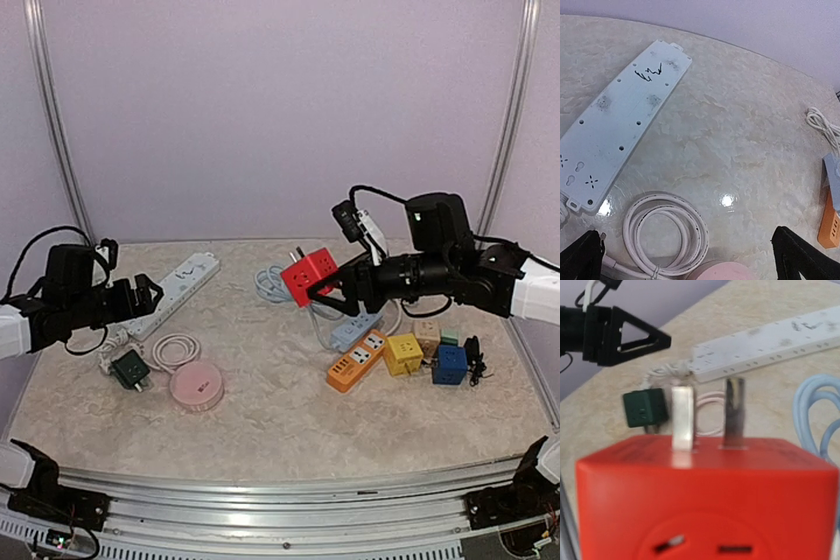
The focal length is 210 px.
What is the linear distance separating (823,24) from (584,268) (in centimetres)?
67.5

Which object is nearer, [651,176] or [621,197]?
[621,197]

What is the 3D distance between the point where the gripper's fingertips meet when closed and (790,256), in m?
0.05

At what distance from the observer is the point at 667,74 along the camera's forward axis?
0.31 meters

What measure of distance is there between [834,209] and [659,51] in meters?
0.45

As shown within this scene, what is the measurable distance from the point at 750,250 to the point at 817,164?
28.4 centimetres

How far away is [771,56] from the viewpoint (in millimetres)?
559

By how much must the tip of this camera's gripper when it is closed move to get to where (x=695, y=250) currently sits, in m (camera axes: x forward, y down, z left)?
(0.141, 0.089, -0.002)

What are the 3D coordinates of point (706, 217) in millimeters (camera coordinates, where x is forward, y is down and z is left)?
(270, 107, -9)

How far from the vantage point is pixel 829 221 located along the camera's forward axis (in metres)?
0.35

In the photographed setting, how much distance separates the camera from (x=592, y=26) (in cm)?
33.2

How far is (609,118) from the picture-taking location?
0.776 ft

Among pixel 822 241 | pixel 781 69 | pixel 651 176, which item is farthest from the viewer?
pixel 781 69

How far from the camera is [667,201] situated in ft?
0.84

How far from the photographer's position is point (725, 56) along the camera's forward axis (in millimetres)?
460

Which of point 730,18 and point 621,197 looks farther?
point 730,18

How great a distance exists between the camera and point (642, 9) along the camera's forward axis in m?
0.37

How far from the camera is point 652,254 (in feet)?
0.71

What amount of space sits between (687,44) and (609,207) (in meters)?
0.36

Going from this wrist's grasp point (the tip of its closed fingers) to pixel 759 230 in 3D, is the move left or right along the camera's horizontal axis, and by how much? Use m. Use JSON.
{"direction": "right", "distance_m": 0.102}

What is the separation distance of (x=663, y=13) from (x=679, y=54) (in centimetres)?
14.3

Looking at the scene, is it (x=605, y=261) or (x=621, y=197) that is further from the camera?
(x=621, y=197)

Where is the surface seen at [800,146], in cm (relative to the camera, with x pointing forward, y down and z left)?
(43.8, 1.5, -23.2)

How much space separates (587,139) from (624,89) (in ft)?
0.29

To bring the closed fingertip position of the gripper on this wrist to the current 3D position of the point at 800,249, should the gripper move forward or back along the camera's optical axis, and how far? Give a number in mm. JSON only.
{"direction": "back", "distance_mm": 24}

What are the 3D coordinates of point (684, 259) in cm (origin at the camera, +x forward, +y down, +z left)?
(22.7, 14.9, 1.7)

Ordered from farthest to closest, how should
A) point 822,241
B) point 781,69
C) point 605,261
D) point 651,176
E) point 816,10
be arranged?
1. point 781,69
2. point 816,10
3. point 822,241
4. point 651,176
5. point 605,261
